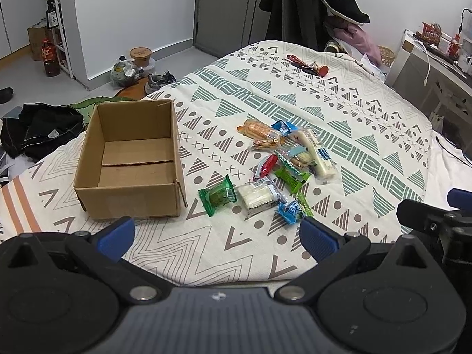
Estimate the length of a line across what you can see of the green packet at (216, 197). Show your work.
Real span ≈ 6.0 cm
Opposite edges: (203, 204), (234, 188)
Apparent span = sqrt((234 - 203)^2 + (204 - 188)^2) = 35 px
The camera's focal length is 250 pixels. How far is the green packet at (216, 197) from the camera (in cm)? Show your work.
Distance from the camera = focal length * real span / apparent span = 250 * 6.0 / 35 = 42.9 cm
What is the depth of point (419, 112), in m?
0.697
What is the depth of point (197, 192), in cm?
44.8
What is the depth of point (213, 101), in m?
0.631
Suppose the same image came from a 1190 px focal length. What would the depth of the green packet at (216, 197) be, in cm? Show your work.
Distance from the camera = focal length * real span / apparent span = 1190 * 6.0 / 35 = 204.0 cm
